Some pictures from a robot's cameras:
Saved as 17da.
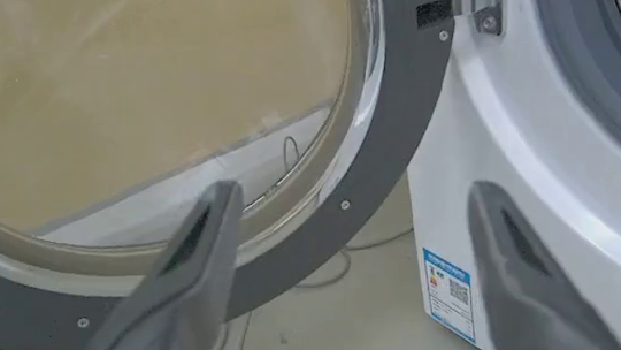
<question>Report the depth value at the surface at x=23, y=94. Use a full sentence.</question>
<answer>The distance between the camera and the surface at x=23, y=94 comes out to 33.6 centimeters.</answer>
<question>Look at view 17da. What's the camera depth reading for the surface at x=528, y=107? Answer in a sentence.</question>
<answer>In camera coordinates, the surface at x=528, y=107 has a depth of 45.8 centimeters.</answer>
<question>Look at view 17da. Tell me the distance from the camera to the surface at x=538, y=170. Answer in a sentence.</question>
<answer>From the lens, the surface at x=538, y=170 is about 47.1 centimeters away.</answer>
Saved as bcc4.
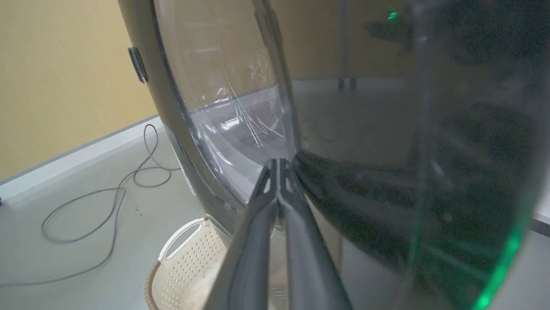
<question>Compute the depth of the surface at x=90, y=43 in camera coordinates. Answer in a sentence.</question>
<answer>The surface at x=90, y=43 lies at roughly 76.1 centimeters from the camera.</answer>
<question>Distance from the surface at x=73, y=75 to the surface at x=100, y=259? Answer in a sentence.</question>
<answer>The actual distance between the surface at x=100, y=259 and the surface at x=73, y=75 is close to 68.2 centimeters.</answer>
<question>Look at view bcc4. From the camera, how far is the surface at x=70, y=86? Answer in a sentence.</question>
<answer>Seen from the camera, the surface at x=70, y=86 lies at a depth of 76.7 centimeters.</answer>
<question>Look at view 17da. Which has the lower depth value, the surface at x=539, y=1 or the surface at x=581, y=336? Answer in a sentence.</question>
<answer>When the surface at x=539, y=1 and the surface at x=581, y=336 are compared by distance to the camera, the closer is the surface at x=581, y=336.</answer>
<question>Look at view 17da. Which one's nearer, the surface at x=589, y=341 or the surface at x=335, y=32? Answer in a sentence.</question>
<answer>The surface at x=589, y=341 and the surface at x=335, y=32 differ in depth, and the closer of them is the surface at x=589, y=341.</answer>
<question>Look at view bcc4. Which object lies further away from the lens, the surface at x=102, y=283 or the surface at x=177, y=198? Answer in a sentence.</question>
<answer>Looking at the surface at x=102, y=283 and the surface at x=177, y=198, the one further back is the surface at x=177, y=198.</answer>
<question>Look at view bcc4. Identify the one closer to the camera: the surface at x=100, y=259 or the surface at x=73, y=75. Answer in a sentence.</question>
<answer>When the surface at x=100, y=259 and the surface at x=73, y=75 are compared by distance to the camera, the closer is the surface at x=100, y=259.</answer>
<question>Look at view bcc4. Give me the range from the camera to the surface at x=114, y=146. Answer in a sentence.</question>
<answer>The range from the camera to the surface at x=114, y=146 is 97.6 centimeters.</answer>
